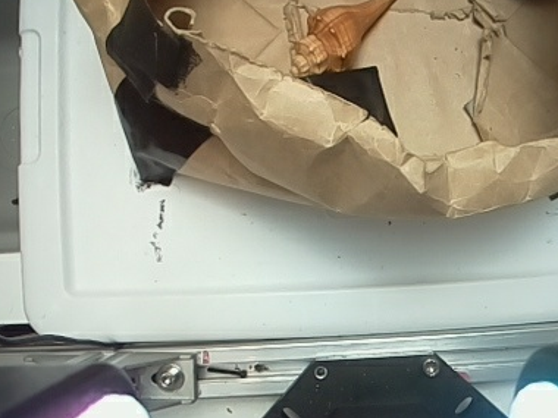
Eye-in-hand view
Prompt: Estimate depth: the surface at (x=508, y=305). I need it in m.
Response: It's about 0.270 m away.

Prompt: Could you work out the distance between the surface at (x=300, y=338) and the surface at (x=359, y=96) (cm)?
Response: Roughly 14.0 cm.

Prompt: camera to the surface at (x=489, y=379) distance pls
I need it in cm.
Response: It's roughly 26.9 cm from the lens.

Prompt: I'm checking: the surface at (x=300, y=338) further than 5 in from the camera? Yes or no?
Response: yes

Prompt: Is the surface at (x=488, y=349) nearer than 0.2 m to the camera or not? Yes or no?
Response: no

